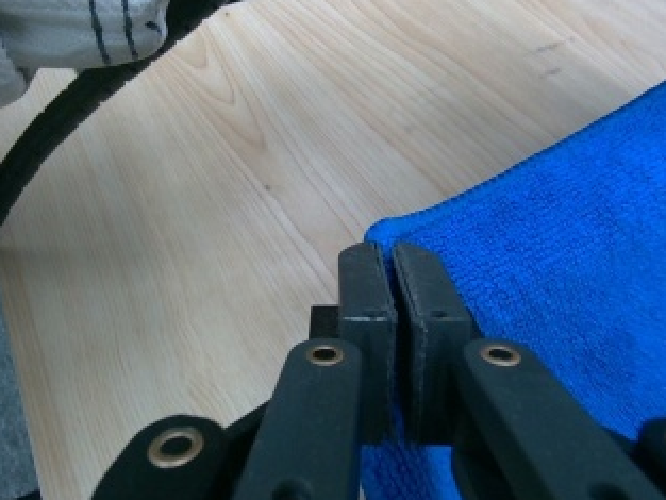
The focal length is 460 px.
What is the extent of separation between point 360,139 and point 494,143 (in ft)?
0.224

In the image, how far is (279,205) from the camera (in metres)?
0.212

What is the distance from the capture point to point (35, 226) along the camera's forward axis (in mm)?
208

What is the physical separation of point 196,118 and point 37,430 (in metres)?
0.163

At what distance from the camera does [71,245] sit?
0.201 metres

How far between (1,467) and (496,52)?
0.896m

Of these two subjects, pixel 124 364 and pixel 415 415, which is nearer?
pixel 415 415

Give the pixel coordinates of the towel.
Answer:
(639, 241)

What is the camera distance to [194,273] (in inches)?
7.55

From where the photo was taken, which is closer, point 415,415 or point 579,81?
point 415,415

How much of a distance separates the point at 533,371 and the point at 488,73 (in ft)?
0.799

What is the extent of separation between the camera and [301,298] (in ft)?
0.605

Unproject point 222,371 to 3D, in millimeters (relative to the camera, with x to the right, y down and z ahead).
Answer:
(-40, 44, 168)

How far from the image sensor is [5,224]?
0.209m

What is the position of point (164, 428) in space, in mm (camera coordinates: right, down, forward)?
(-21, 22, 58)

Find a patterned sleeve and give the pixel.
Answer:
[32,37]

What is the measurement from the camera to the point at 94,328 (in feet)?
0.586

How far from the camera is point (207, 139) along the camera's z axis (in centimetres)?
23.8

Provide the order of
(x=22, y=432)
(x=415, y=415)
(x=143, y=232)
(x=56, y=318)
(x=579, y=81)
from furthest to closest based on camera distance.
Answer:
(x=22, y=432), (x=579, y=81), (x=143, y=232), (x=56, y=318), (x=415, y=415)
